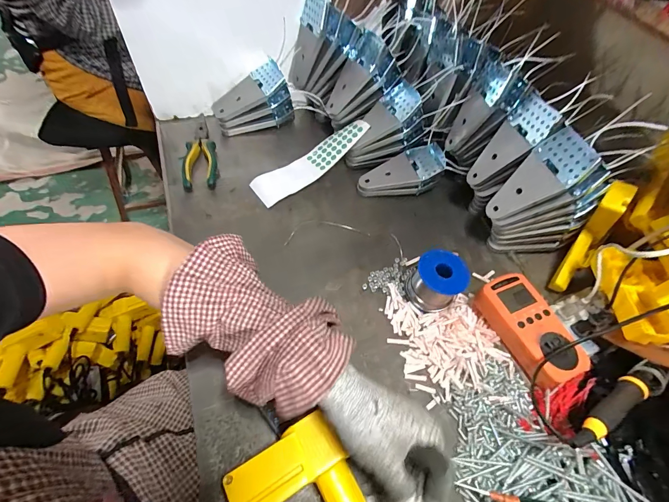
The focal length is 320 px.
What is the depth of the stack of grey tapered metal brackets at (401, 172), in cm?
54.6
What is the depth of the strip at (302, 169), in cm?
54.7
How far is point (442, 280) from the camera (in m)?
0.398
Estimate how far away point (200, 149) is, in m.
0.536
